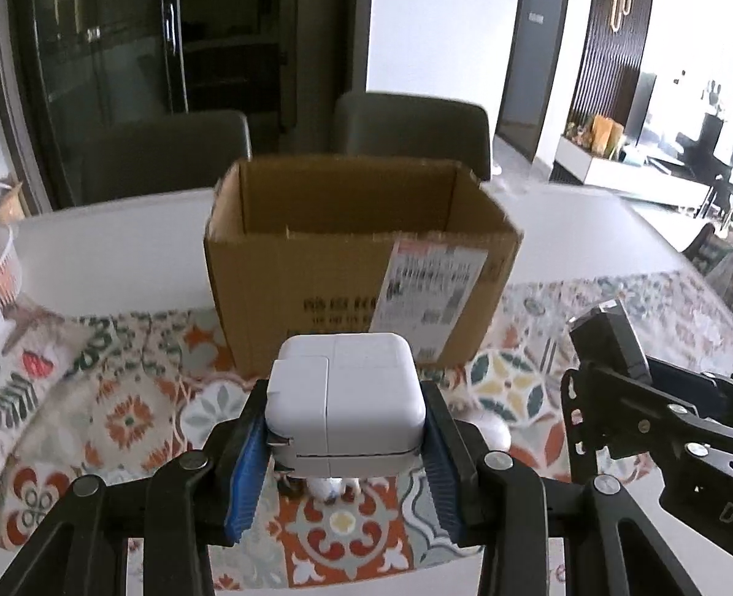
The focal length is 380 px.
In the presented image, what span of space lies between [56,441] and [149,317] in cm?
18.1

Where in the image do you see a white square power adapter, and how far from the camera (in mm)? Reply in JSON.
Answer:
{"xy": [346, 400], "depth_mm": 98}

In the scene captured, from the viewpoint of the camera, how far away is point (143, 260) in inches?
17.66

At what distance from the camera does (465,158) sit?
0.817 meters

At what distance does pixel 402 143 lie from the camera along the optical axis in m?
0.792

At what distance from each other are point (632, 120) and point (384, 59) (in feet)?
8.072

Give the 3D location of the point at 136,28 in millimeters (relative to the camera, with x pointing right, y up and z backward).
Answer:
(-855, 1030, -957)

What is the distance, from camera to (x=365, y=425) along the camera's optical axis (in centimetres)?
9.4

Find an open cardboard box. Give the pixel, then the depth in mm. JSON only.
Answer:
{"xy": [359, 259], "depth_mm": 255}

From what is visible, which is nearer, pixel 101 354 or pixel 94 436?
pixel 94 436

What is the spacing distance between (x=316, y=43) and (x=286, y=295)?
145.5 centimetres

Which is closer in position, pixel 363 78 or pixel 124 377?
pixel 124 377

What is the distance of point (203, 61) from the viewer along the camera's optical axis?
7.049 ft

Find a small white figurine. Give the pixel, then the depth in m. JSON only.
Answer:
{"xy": [334, 486], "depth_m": 0.251}

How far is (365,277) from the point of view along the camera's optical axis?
267mm

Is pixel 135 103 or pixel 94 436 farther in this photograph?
pixel 135 103

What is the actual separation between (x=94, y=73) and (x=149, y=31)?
30.0 cm

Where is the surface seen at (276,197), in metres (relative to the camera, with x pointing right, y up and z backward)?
(-0.090, 0.102, -0.367)

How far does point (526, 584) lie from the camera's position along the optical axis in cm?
4.4

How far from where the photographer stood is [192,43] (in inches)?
79.87
